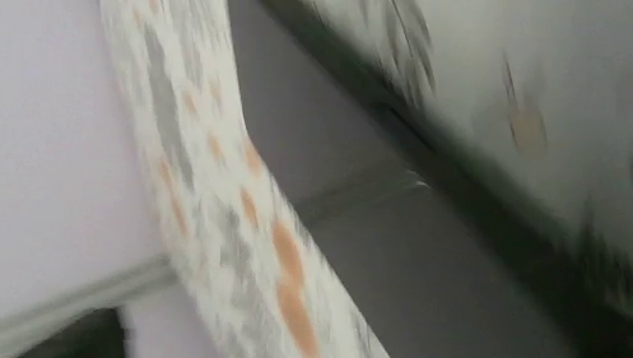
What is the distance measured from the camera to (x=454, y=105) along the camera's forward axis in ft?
0.36

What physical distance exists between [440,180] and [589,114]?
0.03 m

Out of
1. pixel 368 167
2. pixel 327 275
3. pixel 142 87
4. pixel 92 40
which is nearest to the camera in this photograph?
pixel 368 167

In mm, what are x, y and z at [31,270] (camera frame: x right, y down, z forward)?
(-304, 97, 609)

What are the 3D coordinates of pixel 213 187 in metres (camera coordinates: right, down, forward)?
(-0.058, 0.005, 0.319)

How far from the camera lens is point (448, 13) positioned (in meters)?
0.10

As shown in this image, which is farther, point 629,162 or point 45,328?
point 45,328

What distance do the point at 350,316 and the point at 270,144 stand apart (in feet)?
0.22

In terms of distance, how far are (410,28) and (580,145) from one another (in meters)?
0.04

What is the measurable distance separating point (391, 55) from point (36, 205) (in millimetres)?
549

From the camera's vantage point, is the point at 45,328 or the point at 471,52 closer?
the point at 471,52

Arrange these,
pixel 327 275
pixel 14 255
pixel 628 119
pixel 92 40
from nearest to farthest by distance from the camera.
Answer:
pixel 628 119 < pixel 327 275 < pixel 92 40 < pixel 14 255

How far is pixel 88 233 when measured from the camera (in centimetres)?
62.2

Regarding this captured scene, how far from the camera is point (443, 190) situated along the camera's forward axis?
10.7 cm

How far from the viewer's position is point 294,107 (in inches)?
6.10

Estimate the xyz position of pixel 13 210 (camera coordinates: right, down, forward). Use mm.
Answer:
(-304, 31, 568)

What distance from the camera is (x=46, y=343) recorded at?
0.261 feet

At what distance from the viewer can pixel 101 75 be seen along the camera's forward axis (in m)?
0.55

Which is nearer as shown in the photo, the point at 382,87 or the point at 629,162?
the point at 629,162

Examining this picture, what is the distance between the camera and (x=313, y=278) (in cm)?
22.1

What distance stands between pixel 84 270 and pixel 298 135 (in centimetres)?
55.6

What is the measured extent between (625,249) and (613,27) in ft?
0.12

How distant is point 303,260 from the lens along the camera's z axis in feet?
0.73
